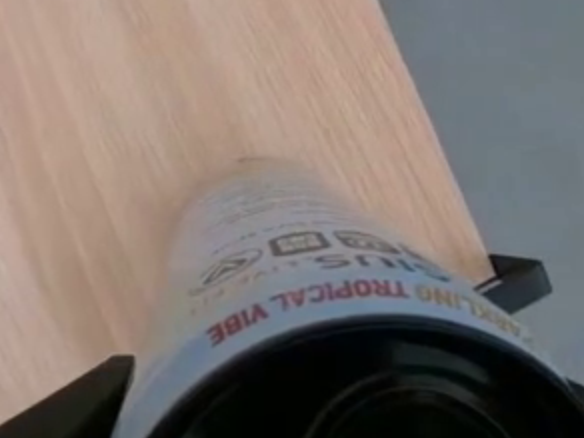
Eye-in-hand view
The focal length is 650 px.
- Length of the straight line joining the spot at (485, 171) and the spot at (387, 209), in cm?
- Roughly 113.9cm.
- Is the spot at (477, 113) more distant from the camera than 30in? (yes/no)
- yes
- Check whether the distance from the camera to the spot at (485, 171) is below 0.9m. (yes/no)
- no
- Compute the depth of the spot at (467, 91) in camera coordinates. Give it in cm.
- Roughly 130.8cm.
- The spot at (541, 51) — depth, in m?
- Close to 1.340m.
